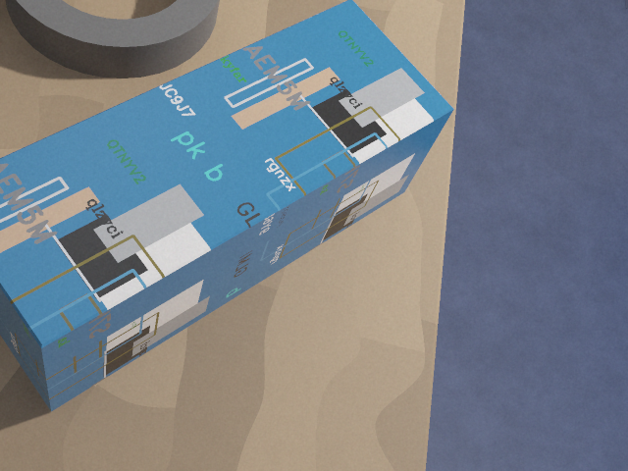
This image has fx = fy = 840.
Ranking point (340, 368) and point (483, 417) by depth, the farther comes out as point (483, 417).
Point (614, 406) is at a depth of 147.8 cm.
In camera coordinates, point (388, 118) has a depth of 36.0 cm.
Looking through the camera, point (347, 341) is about 38.5 cm away.
